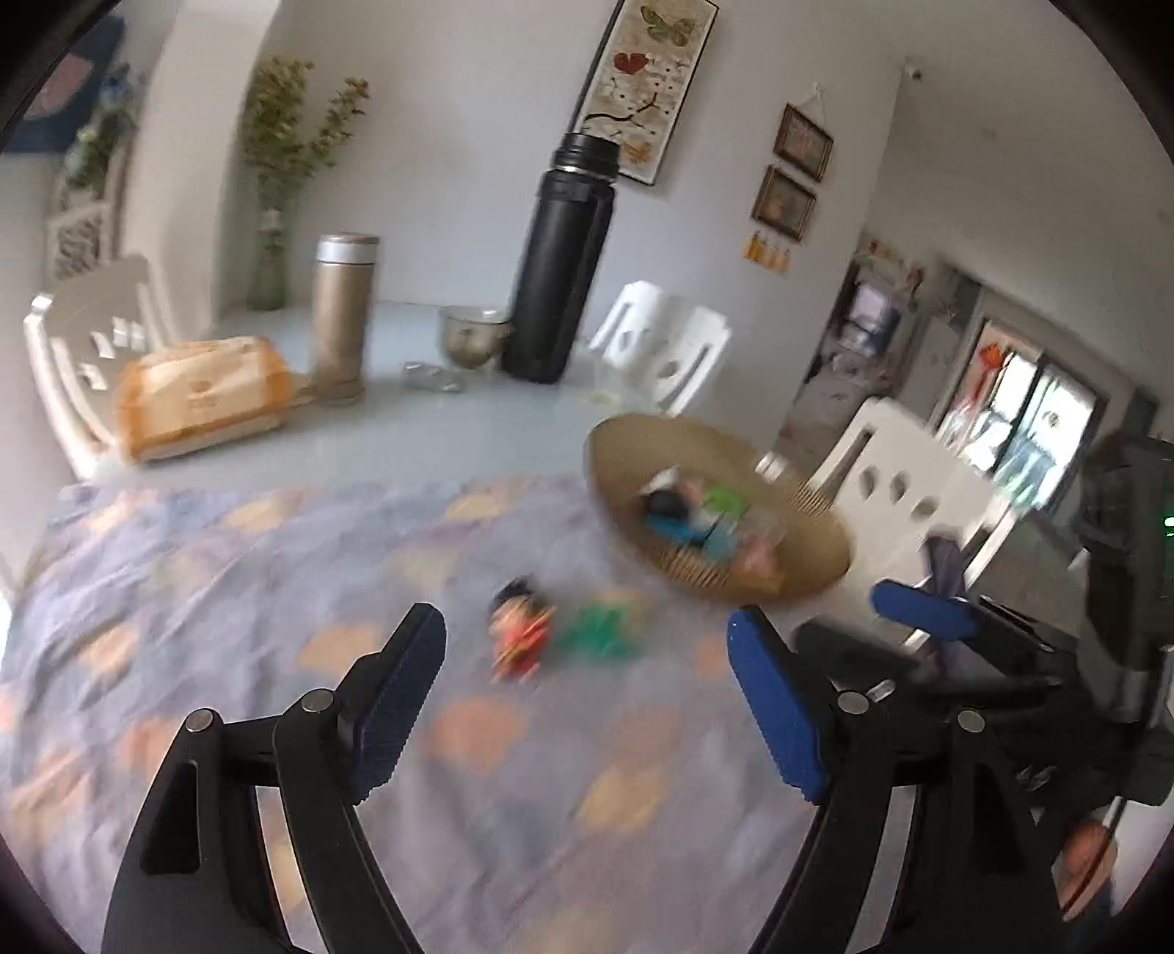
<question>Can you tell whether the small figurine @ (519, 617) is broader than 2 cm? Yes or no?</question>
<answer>Yes.</answer>
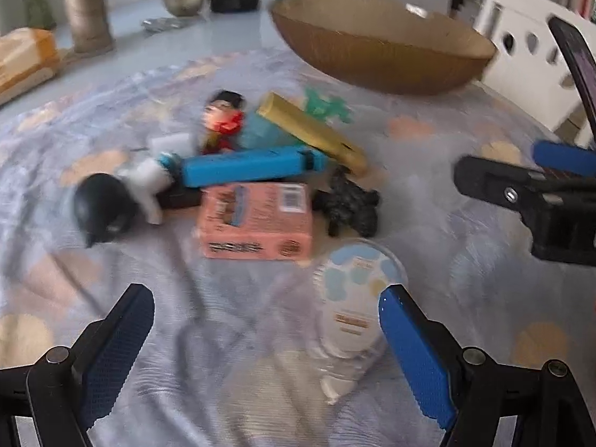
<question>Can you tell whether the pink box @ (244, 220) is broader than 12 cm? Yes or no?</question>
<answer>No.</answer>
